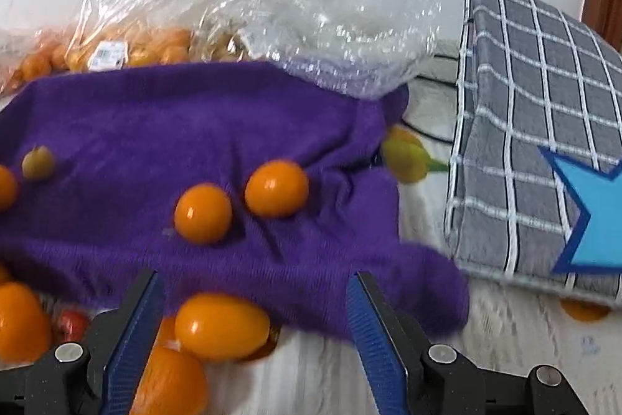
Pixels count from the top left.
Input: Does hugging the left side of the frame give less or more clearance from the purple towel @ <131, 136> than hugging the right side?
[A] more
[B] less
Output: B
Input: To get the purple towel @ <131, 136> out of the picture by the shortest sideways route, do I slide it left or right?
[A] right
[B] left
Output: B
